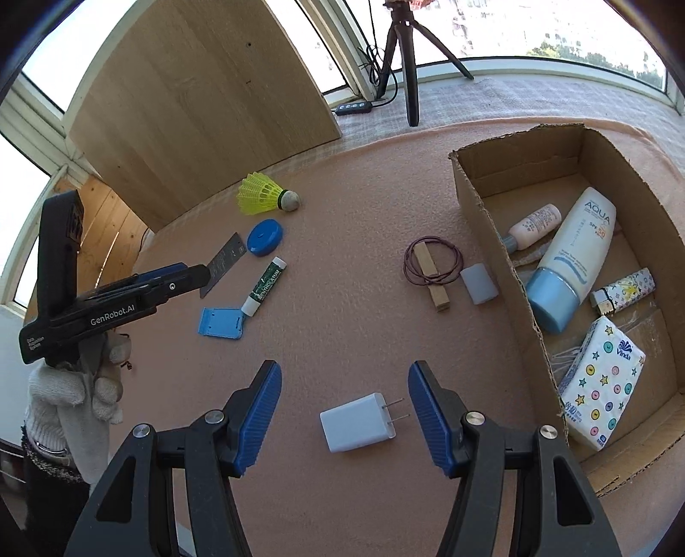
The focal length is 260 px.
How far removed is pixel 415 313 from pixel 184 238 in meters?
0.468

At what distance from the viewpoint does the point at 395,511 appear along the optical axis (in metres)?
0.151

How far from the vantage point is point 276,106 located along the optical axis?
0.311m

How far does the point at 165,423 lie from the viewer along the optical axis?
0.953ft

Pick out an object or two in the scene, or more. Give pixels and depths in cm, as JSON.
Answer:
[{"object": "yellow shuttlecock", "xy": [259, 199], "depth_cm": 31.2}, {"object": "white charger", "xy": [358, 424], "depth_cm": 17.2}, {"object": "cardboard box", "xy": [484, 223], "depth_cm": 15.7}, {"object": "table", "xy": [343, 343], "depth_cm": 22.6}]

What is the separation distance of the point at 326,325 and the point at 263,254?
0.134m

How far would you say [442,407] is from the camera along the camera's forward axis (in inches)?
3.10

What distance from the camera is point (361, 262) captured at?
0.820ft

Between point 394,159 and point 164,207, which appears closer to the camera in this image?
point 394,159

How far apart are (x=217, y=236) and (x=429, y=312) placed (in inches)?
13.66

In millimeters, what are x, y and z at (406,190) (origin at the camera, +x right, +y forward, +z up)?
(68, 260, 114)

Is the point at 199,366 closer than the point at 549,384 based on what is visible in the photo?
No

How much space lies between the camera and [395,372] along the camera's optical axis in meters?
0.197

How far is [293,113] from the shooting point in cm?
32.2

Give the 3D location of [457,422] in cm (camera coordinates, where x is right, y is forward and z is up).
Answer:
(3.6, 7.1, -3.9)

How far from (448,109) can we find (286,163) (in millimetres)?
272

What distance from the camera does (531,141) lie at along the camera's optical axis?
6.21 inches
